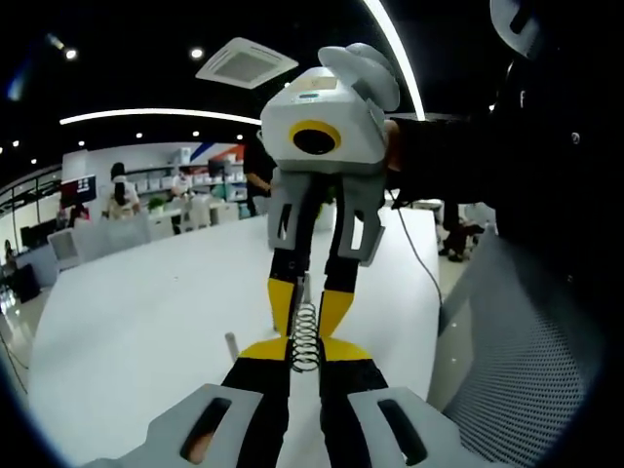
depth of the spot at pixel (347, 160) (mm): 117
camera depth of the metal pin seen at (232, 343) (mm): 202
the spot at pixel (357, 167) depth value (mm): 129
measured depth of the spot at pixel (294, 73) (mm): 2529
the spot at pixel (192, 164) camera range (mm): 4006
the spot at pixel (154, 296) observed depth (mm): 367
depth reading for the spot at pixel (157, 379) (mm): 165
